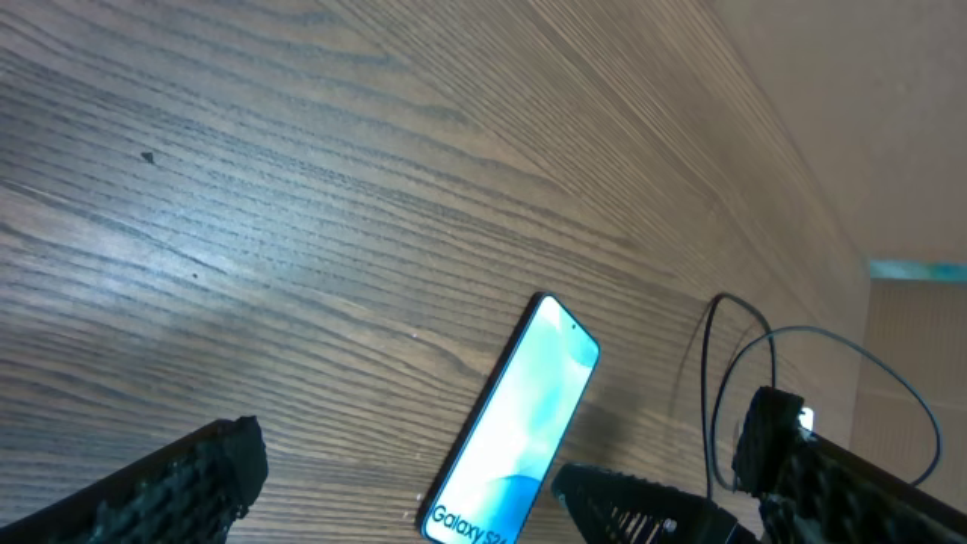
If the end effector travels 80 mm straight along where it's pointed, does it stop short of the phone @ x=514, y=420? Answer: Yes
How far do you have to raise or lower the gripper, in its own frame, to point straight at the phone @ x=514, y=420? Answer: Down 138 mm
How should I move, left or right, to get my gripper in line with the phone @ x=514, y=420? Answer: Right
